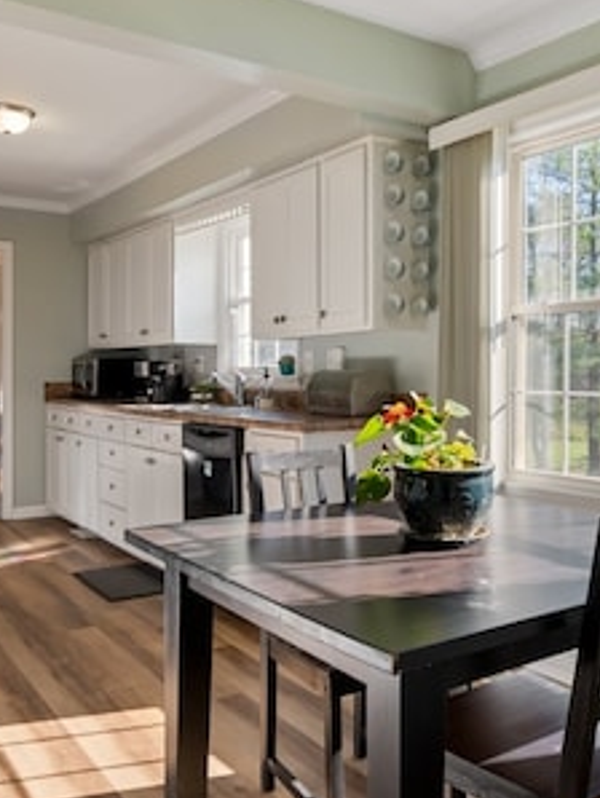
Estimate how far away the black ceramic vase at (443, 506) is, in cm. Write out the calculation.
Edge pixels: (392, 494), (494, 494)
Actual size ≈ 23.9 cm
Apparent size = 494 − 392 = 102 px
Focal length ≈ 840 px
Depth = focal length × actual size ÷ apparent size = 840 × 23.9 ÷ 102 = 196.8 cm
